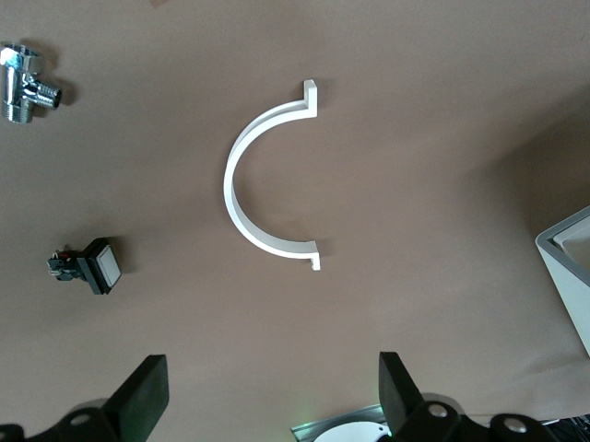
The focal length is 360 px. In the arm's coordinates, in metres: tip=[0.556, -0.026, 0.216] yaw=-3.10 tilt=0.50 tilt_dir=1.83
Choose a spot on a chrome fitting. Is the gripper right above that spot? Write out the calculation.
Chrome fitting: pixel (23, 92)
Spot straight below the gripper: (260, 167)
Gap right in the picture ≈ -0.178 m
Gap up in the picture ≈ 0.080 m
Picture right, in the arm's axes = (cos(yaw), sin(yaw)) = (cos(-3.10), sin(-3.10)) = (-0.999, -0.042)
Picture up, in the arm's axes = (-sin(yaw), cos(yaw)) = (0.042, -0.999)
Move = gap right × picture right + gap up × picture up = -0.178 × (-0.999, -0.042) + 0.080 × (0.042, -0.999) = (0.181, -0.072) m
New position = tip + move = (0.556, -0.026) + (0.181, -0.072) = (0.737, -0.098) m
Length of the move = √(0.181² + (-0.072)²) = 0.195 m
Lined up (within 0.02 m)? 0.195 ≥ 0.02, so no
